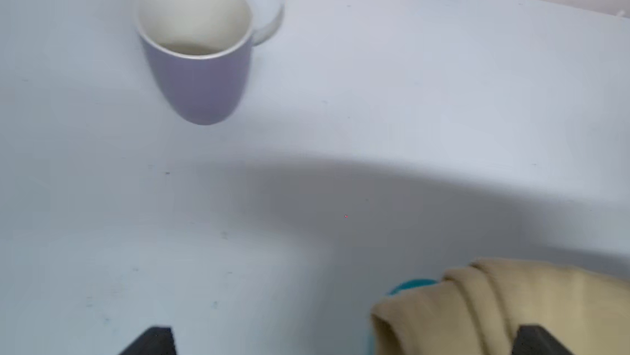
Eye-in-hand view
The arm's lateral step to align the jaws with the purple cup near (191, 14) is 12.8 cm to the left.
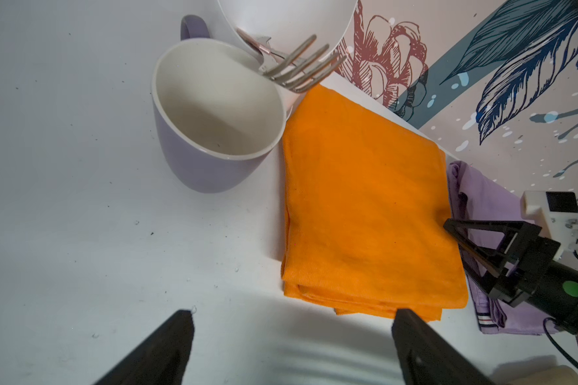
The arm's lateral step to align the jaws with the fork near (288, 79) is 0.4 cm to the left.
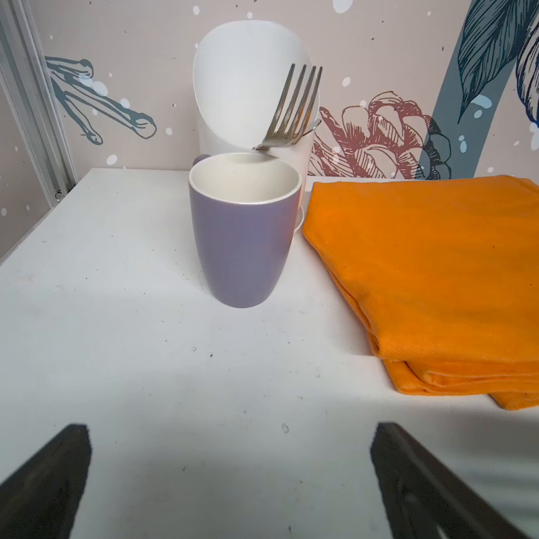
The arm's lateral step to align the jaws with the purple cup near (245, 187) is 1.0 cm to the right.
